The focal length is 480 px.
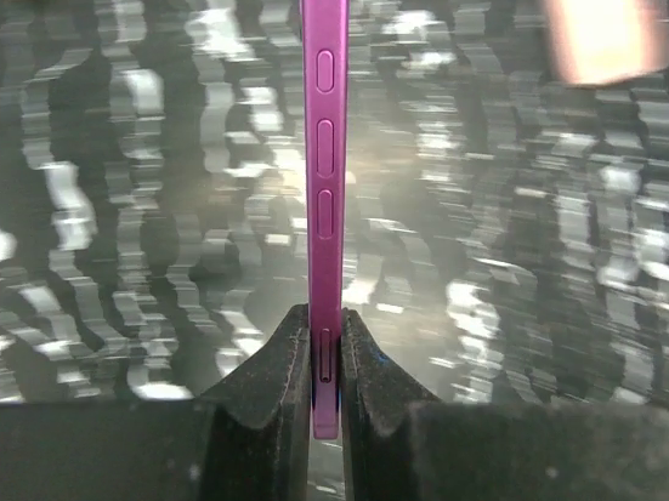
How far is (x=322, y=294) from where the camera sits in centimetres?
11.1

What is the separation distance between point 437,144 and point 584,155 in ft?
0.39

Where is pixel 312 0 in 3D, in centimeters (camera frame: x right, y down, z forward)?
(-0.4, -4.4, 8.4)

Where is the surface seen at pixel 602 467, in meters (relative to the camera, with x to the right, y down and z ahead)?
(0.018, 0.014, 0.031)

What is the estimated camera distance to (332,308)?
0.11 metres

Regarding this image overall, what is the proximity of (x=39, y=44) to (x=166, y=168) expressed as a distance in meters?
0.10

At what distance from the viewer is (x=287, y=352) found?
103mm

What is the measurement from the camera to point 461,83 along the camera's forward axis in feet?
1.09

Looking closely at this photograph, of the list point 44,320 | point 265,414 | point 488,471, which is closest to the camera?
point 488,471

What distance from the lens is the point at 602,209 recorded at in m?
0.36

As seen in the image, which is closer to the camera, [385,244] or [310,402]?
[310,402]

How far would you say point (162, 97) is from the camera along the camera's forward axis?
0.952 ft

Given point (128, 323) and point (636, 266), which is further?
point (636, 266)

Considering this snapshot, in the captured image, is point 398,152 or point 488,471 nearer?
point 488,471

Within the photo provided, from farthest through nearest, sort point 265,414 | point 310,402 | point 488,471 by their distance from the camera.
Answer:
1. point 310,402
2. point 265,414
3. point 488,471

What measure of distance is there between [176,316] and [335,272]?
215 mm

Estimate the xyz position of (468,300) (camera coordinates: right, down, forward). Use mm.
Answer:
(96, 36, 340)

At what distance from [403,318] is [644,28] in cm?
28.8

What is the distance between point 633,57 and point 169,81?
337mm

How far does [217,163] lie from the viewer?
0.981 ft

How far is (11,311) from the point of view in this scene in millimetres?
275

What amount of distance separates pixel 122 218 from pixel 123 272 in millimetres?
33

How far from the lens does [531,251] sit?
35.0 centimetres
